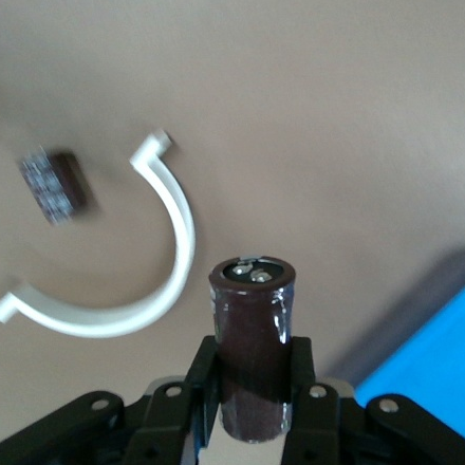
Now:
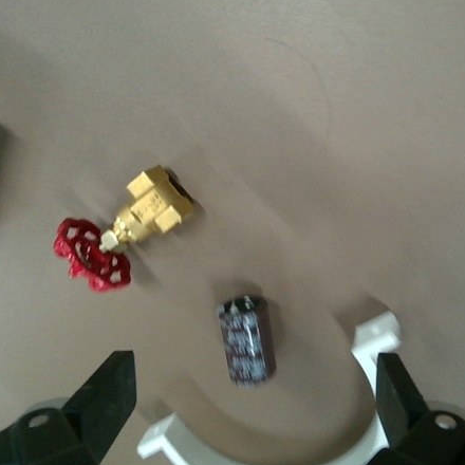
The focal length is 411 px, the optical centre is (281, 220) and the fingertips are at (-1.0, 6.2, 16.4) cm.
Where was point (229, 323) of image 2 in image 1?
[27, 170]
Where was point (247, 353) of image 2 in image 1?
[48, 188]
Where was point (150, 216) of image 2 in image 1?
out of view
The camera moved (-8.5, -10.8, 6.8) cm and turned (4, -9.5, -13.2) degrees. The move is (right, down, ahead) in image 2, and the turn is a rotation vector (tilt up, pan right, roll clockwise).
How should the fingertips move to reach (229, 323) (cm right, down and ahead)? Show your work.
Match in image 1: (27, 170)
Lens distortion: small
Without the rotation = (27, 170) rotated by (-4, 9.5, 13.2) degrees = (127, 157)
Shift in y = 157 − 323 = -166 px
Pixels from centre = 157 − 220 = -63 px
Depth = (focal length × move down − pixels from centre × move ahead) ÷ shift = (411 × (-10.8) − (-63) × 6.8) ÷ (-166) = (-4438.8 − (-428.4)) ÷ (-166) = -4010.4 ÷ (-166) = 24.2 cm
Right of the camera = (x − centre x) × depth ÷ focal length = (229 − 281) × 24.2 ÷ 411 = -3.1 cm
Down from the camera = (y − centre y) × depth ÷ focal length = (323 − 220) × 24.2 ÷ 411 = 6.1 cm
From the fingertips = (right, down, depth) − fingertips = (-3.1, 6.1, 24.2) − (-1.0, 6.2, 16.4) = (-2.1, -0.1, 7.8) cm
Between the fingers? no
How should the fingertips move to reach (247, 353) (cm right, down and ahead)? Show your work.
Match in image 1: (48, 188)
Lens distortion: small
Without the rotation = (48, 188) rotated by (-4, 9.5, 13.2) degrees = (141, 177)
Shift in y = 177 − 353 = -176 px
Pixels from centre = 177 − 220 = -43 px
Depth = (focal length × move down − pixels from centre × move ahead) ÷ shift = (411 × (-10.8) − (-43) × 6.8) ÷ (-176) = (-4438.8 − (-292.4)) ÷ (-176) = -4146.4 ÷ (-176) = 23.6 cm
Right of the camera = (x − centre x) × depth ÷ focal length = (247 − 281) × 23.6 ÷ 411 = -2.0 cm
Down from the camera = (y − centre y) × depth ÷ focal length = (353 − 220) × 23.6 ÷ 411 = 7.6 cm
From the fingertips = (right, down, depth) − fingertips = (-2.0, 7.6, 23.6) − (-1.0, 6.2, 16.4) = (-1.0, 1.4, 7.2) cm
Between the fingers? no
